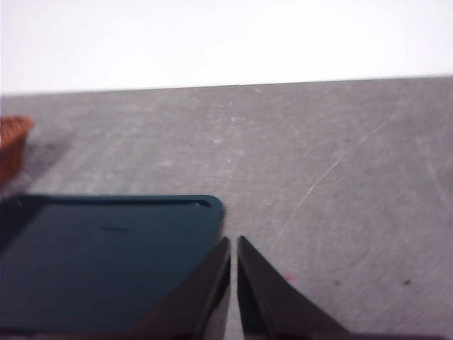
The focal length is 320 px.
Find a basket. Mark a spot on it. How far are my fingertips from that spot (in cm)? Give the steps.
Where the fingertips would meet: pixel (234, 245), depth ≈ 12.3 cm
Basket: pixel (13, 144), depth ≈ 40.7 cm
Forward = object depth - fingertip depth = 40.7 - 12.3 = 28.4 cm
Right of the fingertips ≈ -27.8 cm
Down from the fingertips ≈ -6.0 cm
Distance = √(forward² + right² + down²) = √(28.4² + (-27.8)² + (-6.0)²) = 40.2 cm
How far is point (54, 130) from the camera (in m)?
0.573
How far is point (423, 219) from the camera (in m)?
0.312
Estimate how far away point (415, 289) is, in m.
0.246
